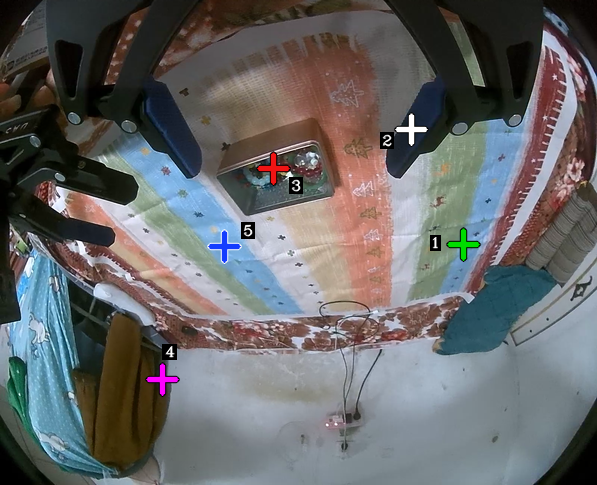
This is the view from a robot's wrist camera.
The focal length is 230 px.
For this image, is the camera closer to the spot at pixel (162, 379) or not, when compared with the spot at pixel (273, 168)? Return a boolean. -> False
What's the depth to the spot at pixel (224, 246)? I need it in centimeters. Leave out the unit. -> 52.6
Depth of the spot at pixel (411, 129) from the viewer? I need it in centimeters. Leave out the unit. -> 7.9
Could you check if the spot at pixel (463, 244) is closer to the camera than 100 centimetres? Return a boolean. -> True
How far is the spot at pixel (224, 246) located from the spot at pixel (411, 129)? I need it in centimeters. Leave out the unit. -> 50.0
